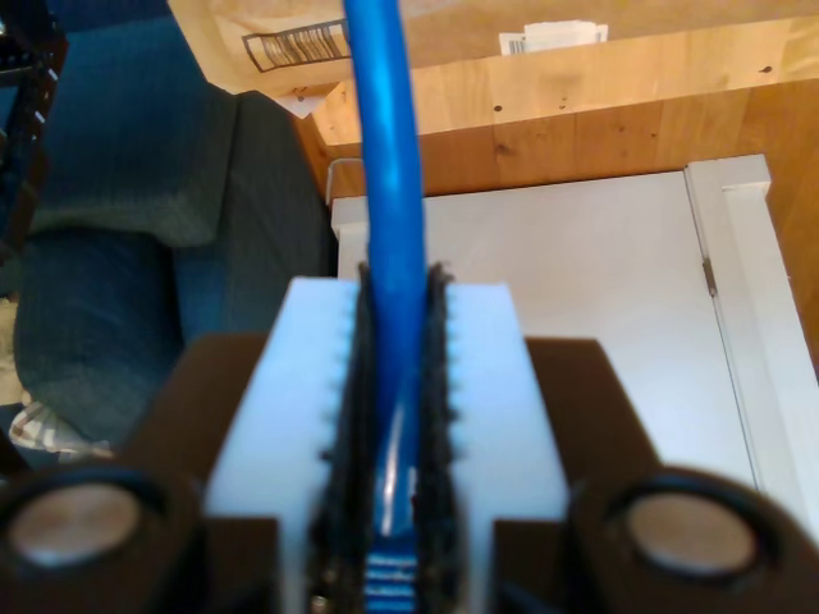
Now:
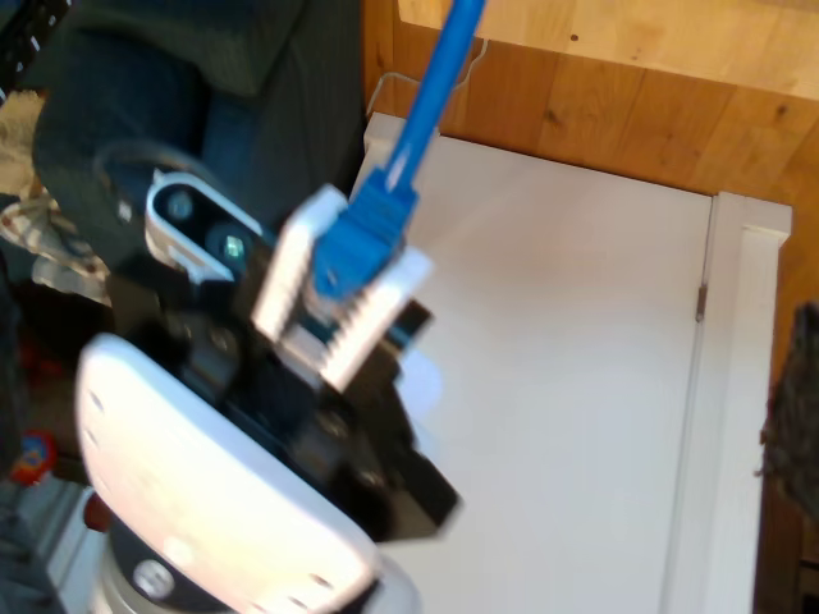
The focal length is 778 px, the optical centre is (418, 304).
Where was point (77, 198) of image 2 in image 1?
[73, 403]
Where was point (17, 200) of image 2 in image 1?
[22, 407]
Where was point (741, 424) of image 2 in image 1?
[791, 383]
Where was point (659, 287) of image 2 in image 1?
[663, 274]
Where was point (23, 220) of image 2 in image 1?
[33, 424]
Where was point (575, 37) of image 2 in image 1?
[498, 108]
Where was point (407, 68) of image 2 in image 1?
[351, 149]
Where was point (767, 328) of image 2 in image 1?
[782, 279]
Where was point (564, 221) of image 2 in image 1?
[550, 242]
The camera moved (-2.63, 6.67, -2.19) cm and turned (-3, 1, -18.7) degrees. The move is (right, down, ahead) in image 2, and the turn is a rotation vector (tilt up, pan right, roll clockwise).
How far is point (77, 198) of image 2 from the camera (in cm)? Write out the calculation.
Same point in image 1: (73, 403)
Lens distortion: small
With the camera's turn undone = (73, 403) rotated by (3, -1, 18.7) degrees = (50, 245)
Shift in y = 245 − 198 = 47 px
Pixels from centre = 245 − 304 = -59 px
Depth = (focal length × move down − pixels from centre × move ahead) ÷ shift = (778 × 6.67 − (-59) × (-2.19)) ÷ 47 = (5189.26 − 129.21) ÷ 47 = 5060.05 ÷ 47 = 107.7 cm
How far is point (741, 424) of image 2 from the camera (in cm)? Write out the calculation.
Same point in image 1: (791, 383)
Lens distortion: small
With the camera's turn undone = (791, 383) rotated by (3, -1, 18.7) degrees = (734, 454)
Shift in y = 454 − 424 = 30 px
Pixels from centre = 454 − 304 = 150 px
Depth = (focal length × move down − pixels from centre × move ahead) ÷ shift = (778 × 6.67 − 150 × (-2.19)) ÷ 30 = (5189.26 − (-328.5)) ÷ 30 = 5517.76 ÷ 30 = 183.9 cm
